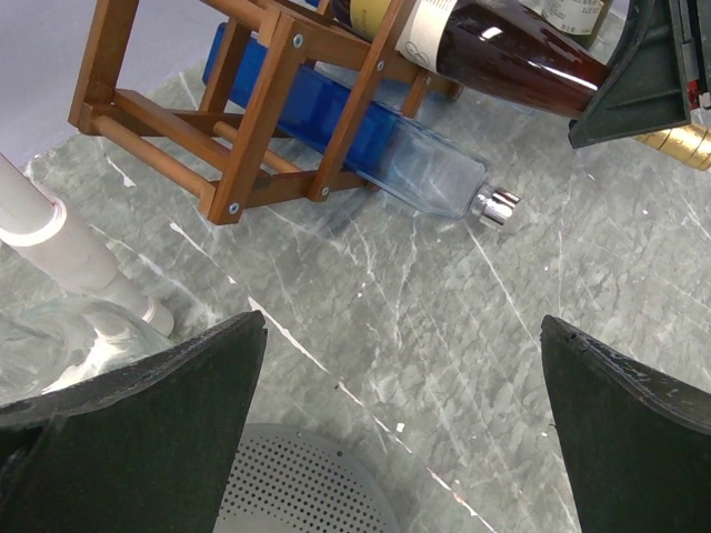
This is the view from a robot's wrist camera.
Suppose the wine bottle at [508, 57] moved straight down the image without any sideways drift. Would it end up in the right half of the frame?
yes
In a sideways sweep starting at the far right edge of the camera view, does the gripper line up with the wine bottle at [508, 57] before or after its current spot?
before
